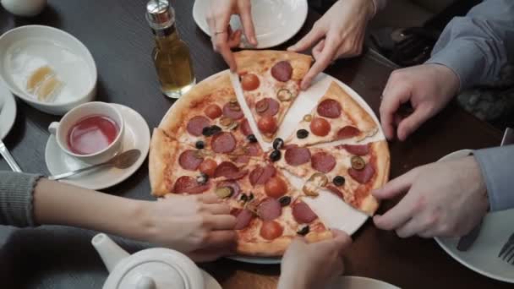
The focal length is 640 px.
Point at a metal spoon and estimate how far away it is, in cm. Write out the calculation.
Location: (113, 161)
Edges: (49, 179), (140, 155)
Apparent size = √((140 - 49)² + (179 - 155)²) = 94 px
Real size ≈ 12.8 cm
Depth = focal length × real size / apparent size = 640 × 12.8 / 94 = 87.1 cm
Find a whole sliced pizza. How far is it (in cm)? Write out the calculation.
Location: (259, 174)
Edges: (154, 132), (387, 171)
Apparent size = √((387 - 154)² + (171 - 132)²) = 236 px
Real size ≈ 33.4 cm
Depth = focal length × real size / apparent size = 640 × 33.4 / 236 = 90.6 cm
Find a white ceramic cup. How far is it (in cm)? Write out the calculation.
Location: (80, 115)
Edges: (48, 128), (123, 132)
Apparent size = √((123 - 48)² + (132 - 128)²) = 75 px
Real size ≈ 9.9 cm
Depth = focal length × real size / apparent size = 640 × 9.9 / 75 = 84.5 cm
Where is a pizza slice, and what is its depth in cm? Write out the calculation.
Location: (341, 171)
Edges: (276, 161), (387, 177)
Apparent size = √((387 - 276)² + (177 - 161)²) = 112 px
Real size ≈ 15.4 cm
Depth = focal length × real size / apparent size = 640 × 15.4 / 112 = 88.0 cm
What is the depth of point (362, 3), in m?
0.943
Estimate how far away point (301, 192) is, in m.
0.876
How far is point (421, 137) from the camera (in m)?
0.889
